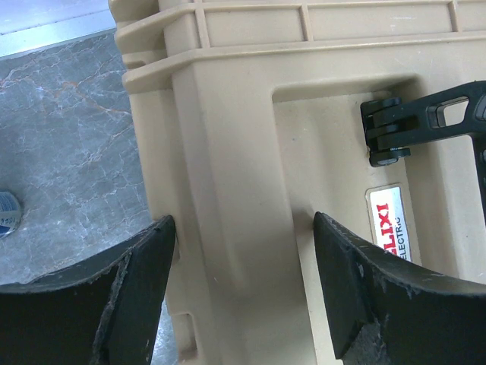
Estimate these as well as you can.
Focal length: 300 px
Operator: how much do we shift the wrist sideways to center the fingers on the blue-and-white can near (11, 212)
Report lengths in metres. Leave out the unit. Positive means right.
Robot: -0.219
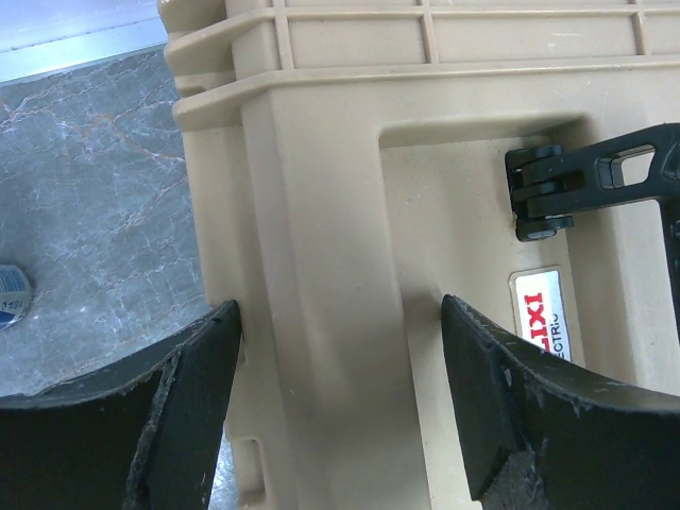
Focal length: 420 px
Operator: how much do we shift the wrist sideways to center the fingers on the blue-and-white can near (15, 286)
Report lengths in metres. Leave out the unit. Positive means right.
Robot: -0.220
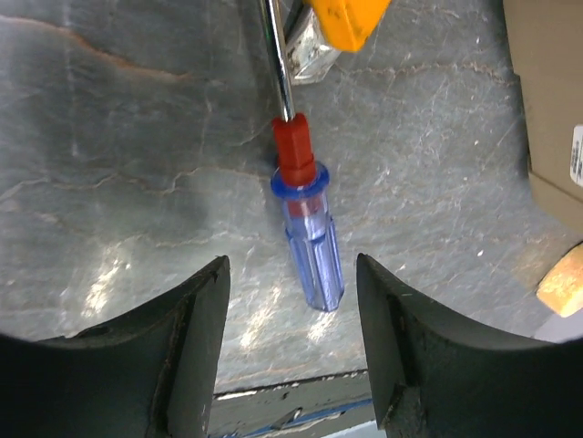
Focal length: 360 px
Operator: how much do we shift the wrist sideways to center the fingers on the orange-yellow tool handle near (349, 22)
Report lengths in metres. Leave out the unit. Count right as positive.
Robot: +0.018
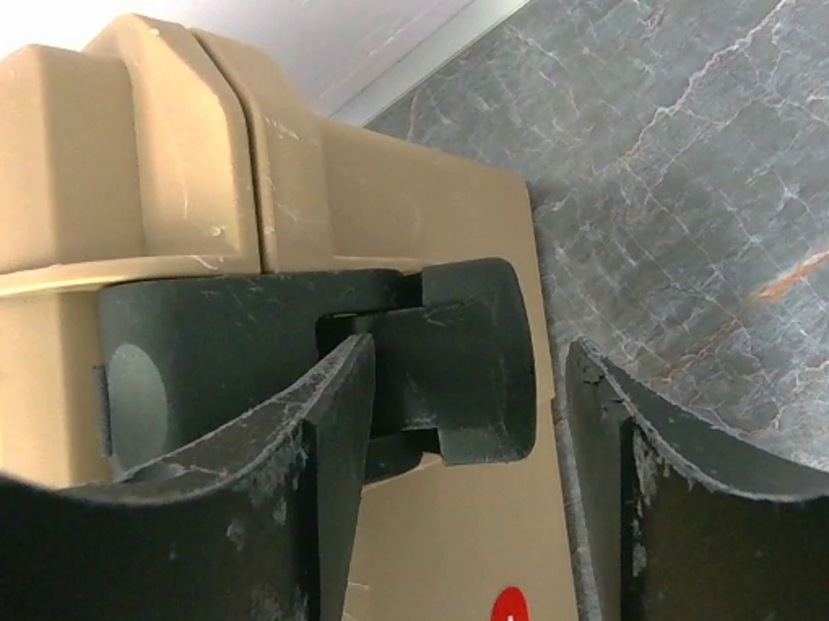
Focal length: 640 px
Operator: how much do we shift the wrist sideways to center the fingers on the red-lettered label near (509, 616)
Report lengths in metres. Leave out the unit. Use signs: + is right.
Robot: +0.014
